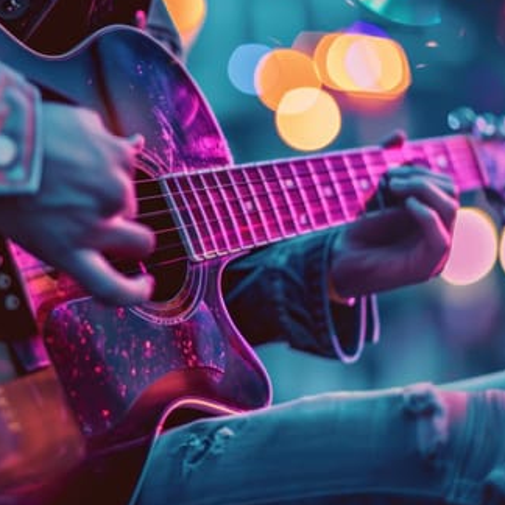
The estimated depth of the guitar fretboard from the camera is 86.7 cm.
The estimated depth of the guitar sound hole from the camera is 76.5 cm.
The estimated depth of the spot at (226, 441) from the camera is 76.3 cm.
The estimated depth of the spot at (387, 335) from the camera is 97.6 cm.
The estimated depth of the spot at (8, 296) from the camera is 68.1 cm.
